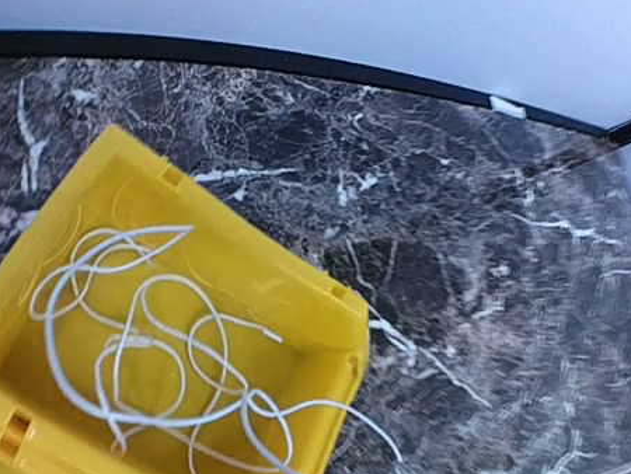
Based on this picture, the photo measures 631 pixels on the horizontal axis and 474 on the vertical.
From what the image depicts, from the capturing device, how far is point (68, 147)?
0.241m

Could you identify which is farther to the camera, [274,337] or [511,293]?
[511,293]

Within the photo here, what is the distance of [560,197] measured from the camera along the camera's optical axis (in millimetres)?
472

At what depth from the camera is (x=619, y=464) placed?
0.409m

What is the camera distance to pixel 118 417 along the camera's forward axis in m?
0.210

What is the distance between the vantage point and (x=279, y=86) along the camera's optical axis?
0.325 metres

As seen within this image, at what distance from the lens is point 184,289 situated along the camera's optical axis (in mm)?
249

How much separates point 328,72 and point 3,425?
1.052 ft

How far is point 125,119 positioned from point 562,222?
426mm

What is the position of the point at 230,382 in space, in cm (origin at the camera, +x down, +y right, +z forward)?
(7.7, -4.6, 24.6)

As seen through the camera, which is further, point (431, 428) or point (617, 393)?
point (617, 393)

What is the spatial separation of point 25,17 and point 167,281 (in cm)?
19.2

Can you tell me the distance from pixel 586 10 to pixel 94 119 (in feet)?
1.426

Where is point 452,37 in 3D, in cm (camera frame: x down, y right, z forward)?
(-18.1, 12.0, 39.6)

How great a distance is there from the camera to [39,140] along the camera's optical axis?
23.4 cm

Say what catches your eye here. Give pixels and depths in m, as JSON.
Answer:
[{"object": "black frame rail", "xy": [199, 55], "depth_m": 0.309}, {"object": "coil", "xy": [145, 354], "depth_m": 0.228}]

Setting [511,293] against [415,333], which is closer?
[415,333]

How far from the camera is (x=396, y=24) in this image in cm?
36.5
